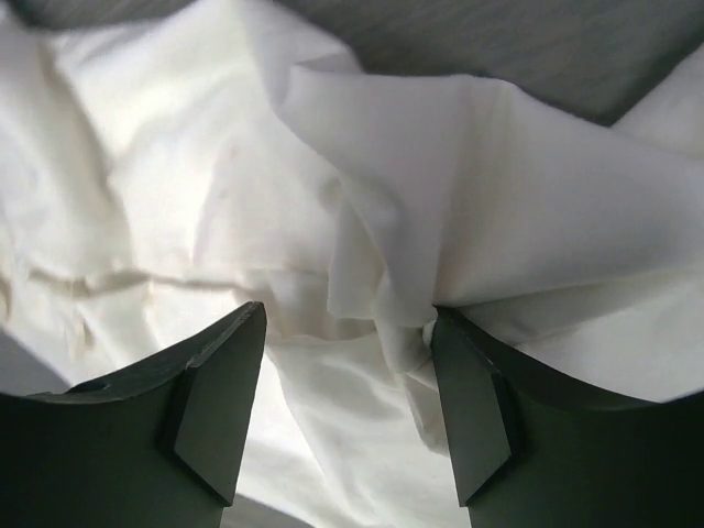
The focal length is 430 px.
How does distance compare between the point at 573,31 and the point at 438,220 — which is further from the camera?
the point at 438,220

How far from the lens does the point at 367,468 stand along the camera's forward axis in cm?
18.8

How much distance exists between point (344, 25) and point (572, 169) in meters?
0.079

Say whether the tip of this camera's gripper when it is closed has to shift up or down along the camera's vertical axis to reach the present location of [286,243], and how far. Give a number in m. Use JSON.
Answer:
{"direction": "up", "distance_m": 0.026}

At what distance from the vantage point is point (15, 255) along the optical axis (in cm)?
22.4

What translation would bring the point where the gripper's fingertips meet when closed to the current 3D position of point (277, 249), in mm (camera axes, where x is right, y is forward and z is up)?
(-28, 24, 24)

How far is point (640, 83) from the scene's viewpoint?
0.336 ft

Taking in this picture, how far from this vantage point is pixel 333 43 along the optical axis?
135 mm

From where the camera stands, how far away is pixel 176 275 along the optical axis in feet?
0.651

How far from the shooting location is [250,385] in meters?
0.131

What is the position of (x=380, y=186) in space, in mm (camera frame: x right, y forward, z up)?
(8, 130, 23)

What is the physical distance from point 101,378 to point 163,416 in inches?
0.75

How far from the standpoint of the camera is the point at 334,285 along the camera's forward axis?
0.524 feet

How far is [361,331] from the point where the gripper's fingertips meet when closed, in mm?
26

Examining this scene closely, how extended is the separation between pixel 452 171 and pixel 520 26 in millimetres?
40

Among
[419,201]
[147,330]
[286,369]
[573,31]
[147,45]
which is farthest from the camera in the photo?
[147,330]

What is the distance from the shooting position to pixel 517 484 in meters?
0.074

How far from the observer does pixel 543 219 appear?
118 mm

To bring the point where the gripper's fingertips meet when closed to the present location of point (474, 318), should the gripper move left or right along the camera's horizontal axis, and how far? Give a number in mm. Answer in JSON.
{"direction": "right", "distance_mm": 42}

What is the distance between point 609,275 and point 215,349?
10.4 centimetres

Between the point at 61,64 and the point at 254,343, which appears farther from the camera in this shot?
the point at 61,64

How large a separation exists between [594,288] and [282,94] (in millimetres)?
115

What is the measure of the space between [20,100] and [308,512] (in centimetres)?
23.9

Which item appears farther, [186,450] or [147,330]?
[147,330]

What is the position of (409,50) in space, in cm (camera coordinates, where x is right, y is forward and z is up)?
(1.6, 12.5, 6.2)

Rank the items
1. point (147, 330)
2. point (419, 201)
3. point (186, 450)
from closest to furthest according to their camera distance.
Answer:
point (186, 450)
point (419, 201)
point (147, 330)

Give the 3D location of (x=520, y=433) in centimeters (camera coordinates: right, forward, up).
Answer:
(2.8, 7.2, -2.9)
